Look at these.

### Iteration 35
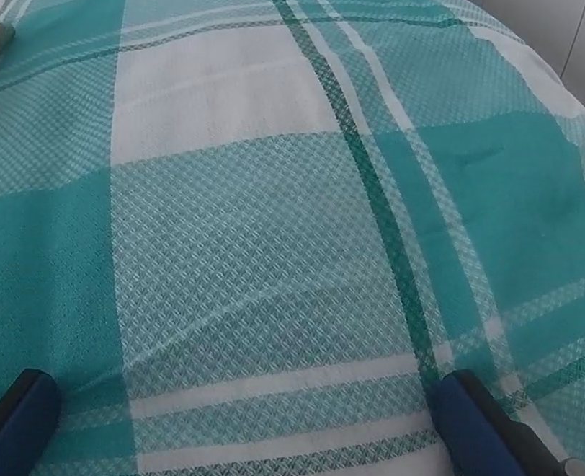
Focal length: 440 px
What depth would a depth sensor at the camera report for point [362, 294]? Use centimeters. 10 cm
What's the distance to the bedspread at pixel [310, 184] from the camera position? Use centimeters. 12 cm

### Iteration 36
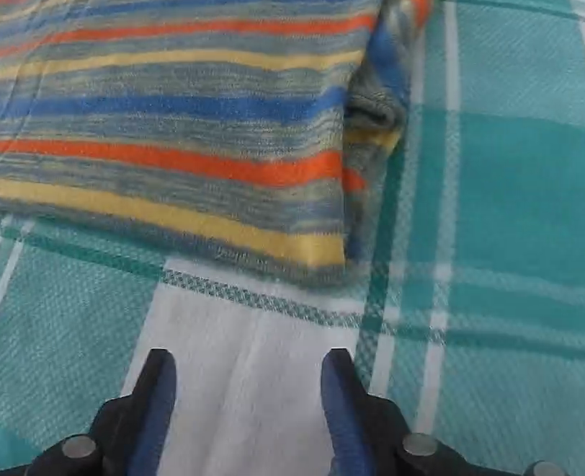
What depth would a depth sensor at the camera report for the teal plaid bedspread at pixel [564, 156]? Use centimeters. 14 cm
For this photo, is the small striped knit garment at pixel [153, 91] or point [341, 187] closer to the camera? point [341, 187]

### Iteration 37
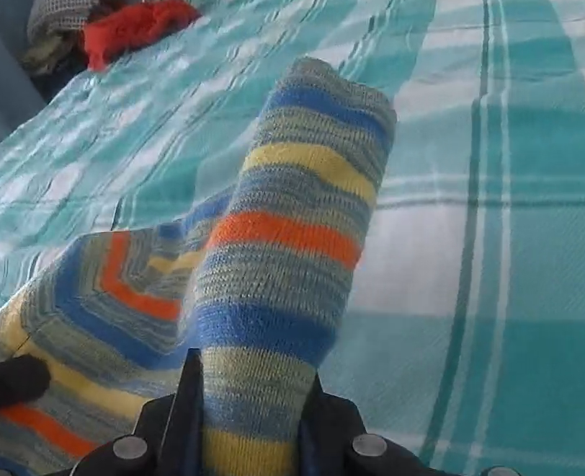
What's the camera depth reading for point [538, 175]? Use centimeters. 24 cm
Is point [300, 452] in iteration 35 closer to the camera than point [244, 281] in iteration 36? yes
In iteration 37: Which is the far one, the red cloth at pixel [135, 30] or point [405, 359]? the red cloth at pixel [135, 30]
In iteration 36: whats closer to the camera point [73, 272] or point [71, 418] point [71, 418]
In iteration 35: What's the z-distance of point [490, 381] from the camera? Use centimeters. 9 cm
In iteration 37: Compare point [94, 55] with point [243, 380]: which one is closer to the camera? point [243, 380]
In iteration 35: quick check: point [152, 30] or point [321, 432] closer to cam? point [321, 432]
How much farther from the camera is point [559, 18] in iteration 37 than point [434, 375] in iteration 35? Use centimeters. 30 cm
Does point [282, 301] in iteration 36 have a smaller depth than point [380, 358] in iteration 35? no
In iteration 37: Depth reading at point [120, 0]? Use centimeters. 189 cm
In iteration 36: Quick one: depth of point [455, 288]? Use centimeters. 13 cm
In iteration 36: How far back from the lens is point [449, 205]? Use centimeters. 14 cm
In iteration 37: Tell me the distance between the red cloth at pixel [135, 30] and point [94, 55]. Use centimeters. 15 cm
